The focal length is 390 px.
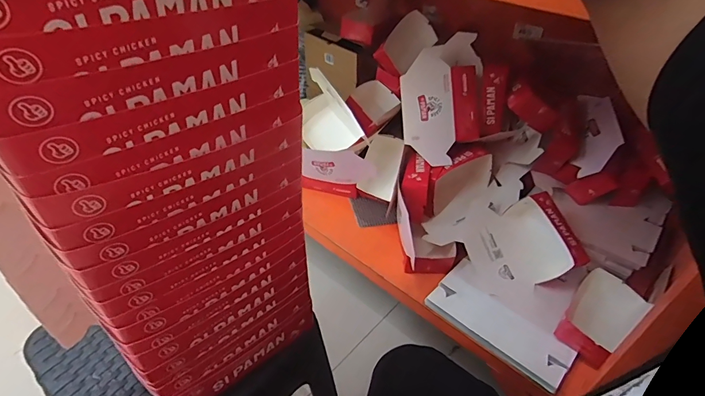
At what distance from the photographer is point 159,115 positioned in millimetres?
229

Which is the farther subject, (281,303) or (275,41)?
(281,303)

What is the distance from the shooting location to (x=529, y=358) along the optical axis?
0.753 m

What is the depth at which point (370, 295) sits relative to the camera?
3.554 ft

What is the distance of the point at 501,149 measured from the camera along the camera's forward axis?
1061 millimetres

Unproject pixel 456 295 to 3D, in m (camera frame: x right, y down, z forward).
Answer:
(0.224, 0.212, 0.852)

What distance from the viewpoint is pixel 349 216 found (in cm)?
105.7

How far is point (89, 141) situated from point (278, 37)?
4.95 inches

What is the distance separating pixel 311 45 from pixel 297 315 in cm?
109.0

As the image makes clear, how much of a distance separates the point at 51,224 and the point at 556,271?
91.6cm

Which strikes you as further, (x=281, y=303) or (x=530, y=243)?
(x=530, y=243)

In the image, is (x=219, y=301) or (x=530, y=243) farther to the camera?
(x=530, y=243)

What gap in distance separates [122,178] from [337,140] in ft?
2.967

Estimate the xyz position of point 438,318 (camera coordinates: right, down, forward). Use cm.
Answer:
(18.4, 25.8, 84.3)

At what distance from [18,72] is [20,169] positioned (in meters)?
0.052

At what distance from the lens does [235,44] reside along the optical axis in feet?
0.772

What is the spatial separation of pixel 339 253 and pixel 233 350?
59.5 centimetres

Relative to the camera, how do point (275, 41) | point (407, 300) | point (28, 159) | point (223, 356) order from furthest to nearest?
point (407, 300) > point (223, 356) > point (275, 41) > point (28, 159)

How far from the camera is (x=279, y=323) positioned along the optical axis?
44.5 centimetres

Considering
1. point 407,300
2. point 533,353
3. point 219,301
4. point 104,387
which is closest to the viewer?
point 219,301

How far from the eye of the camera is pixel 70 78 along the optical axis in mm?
192

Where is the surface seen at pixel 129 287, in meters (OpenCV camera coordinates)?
(-0.163, 0.065, 0.289)

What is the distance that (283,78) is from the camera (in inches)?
10.76
